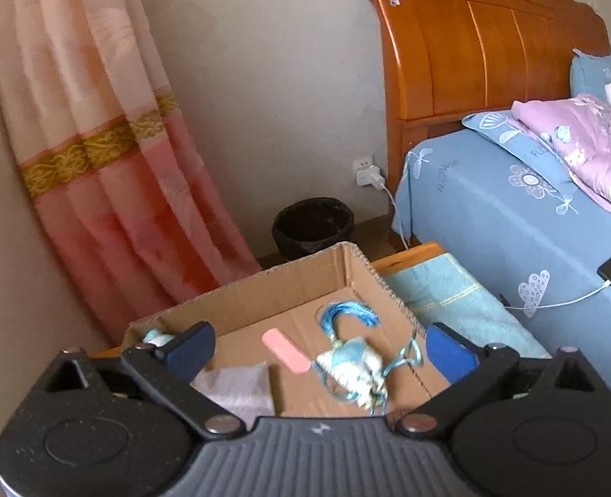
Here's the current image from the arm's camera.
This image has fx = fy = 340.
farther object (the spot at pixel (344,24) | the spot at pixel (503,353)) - The spot at pixel (344,24).
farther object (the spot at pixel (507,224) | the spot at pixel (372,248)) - The spot at pixel (372,248).
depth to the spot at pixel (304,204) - 1.121 m.
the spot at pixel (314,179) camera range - 1.134 m.
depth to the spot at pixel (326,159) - 1.104 m.
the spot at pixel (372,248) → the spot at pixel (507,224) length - 0.648 m.
